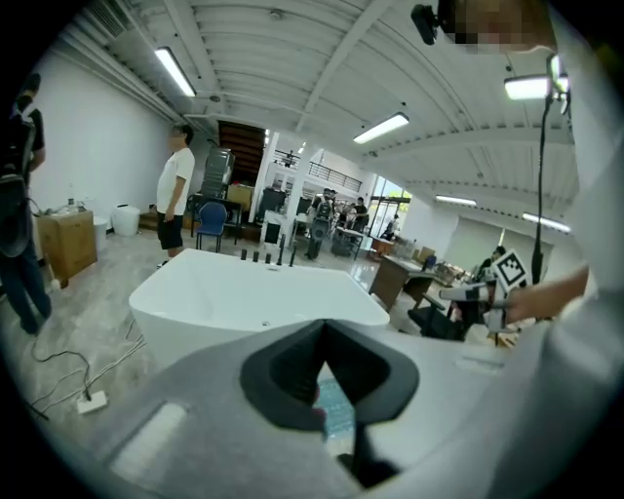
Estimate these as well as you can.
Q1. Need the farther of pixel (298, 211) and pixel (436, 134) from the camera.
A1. Pixel (298, 211).

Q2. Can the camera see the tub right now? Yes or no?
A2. Yes.

